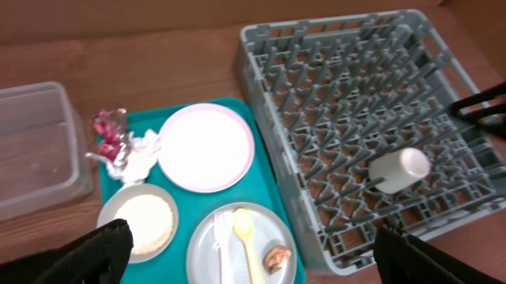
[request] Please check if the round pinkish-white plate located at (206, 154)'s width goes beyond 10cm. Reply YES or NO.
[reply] YES.
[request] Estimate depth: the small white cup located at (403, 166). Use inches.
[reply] ~17.4in.
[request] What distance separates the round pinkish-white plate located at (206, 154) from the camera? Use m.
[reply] ~0.508m.
